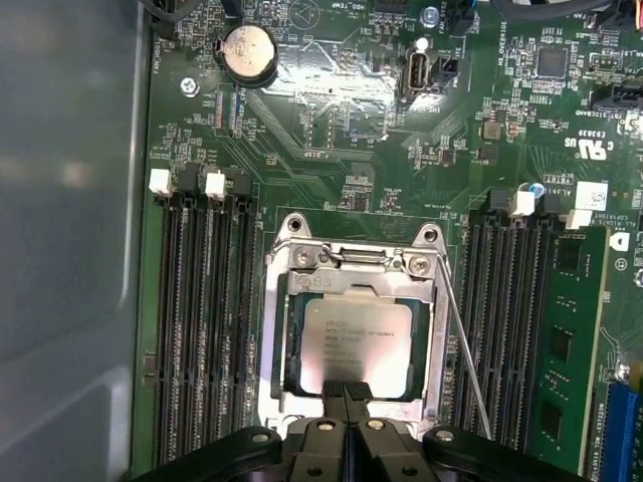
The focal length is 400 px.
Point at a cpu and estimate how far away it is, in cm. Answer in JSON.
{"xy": [353, 337], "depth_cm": 16.1}
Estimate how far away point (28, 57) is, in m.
0.100
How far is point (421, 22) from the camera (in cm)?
16.2
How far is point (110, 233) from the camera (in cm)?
14.6
